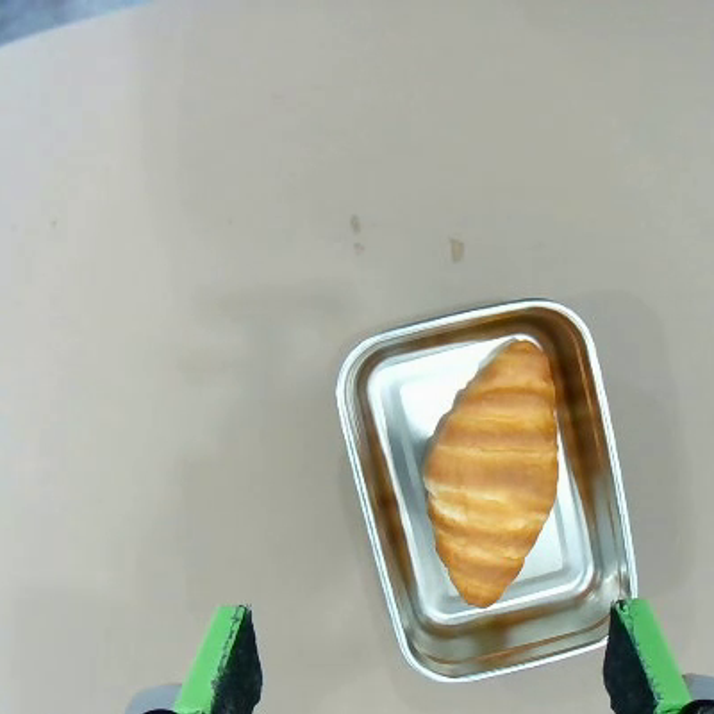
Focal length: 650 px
[request] In photo terms, if a rope tied to the ridged glossy croissant is pulled leftwards, does the ridged glossy croissant move away from the centre or toward the centre?
[reply] Toward the centre.
[request] Would a gripper entering from the right border of the photo reach the ridged glossy croissant sooner than one entering from the left border?
[reply] Yes.
